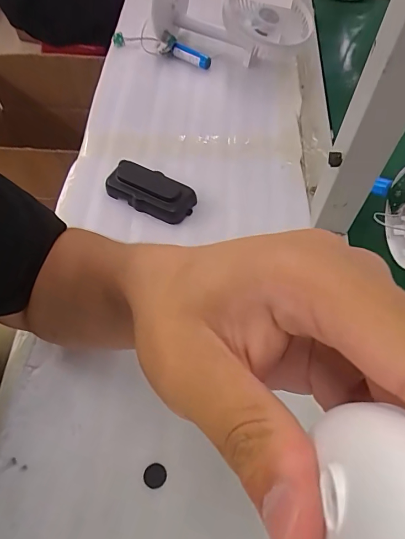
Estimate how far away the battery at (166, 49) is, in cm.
64.2
